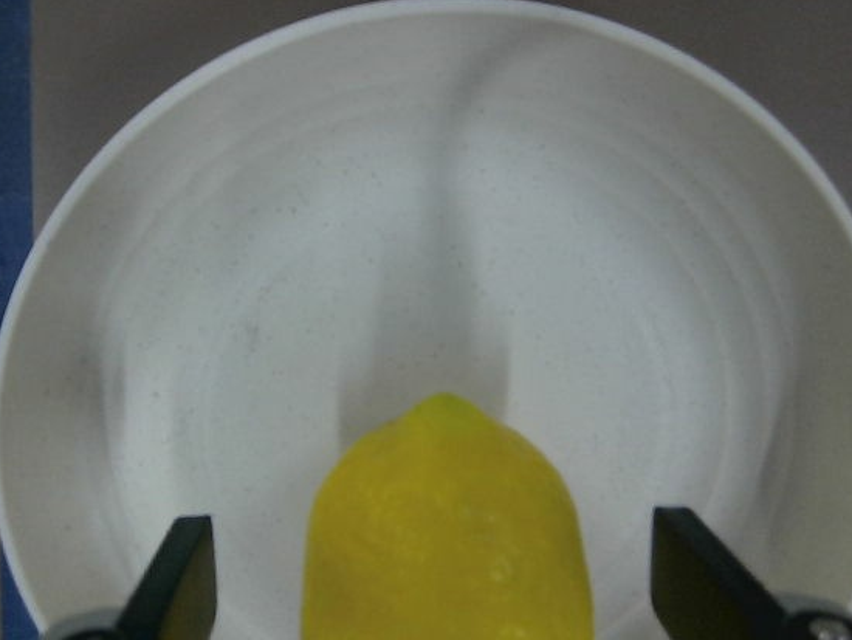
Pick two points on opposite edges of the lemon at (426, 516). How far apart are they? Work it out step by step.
Physical size ≈ 5.4 cm
Opposite edges: (310, 516), (575, 516)
Size in pixels = 575 - 310 = 265 px
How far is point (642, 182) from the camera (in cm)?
16.1
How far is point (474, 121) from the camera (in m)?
0.160
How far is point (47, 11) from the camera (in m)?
0.162
